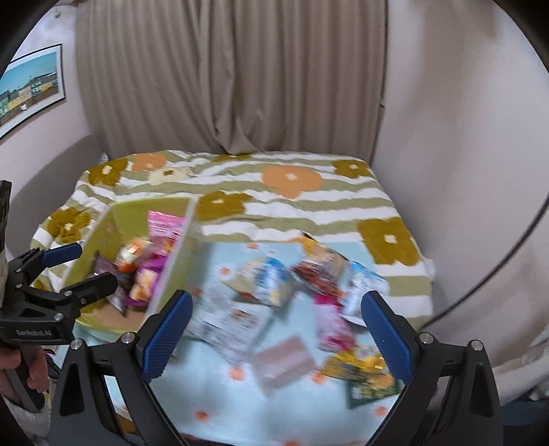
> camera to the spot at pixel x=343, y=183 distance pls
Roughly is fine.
1025 mm.
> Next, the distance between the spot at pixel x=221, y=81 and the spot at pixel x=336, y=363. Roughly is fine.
It comes to 1376 mm.
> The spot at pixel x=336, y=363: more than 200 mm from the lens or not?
yes
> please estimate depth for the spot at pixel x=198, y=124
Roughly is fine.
Looks like 1307 mm.
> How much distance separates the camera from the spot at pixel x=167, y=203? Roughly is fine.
Approximately 442 mm.
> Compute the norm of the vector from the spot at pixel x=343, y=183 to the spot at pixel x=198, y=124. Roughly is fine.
~1088 mm
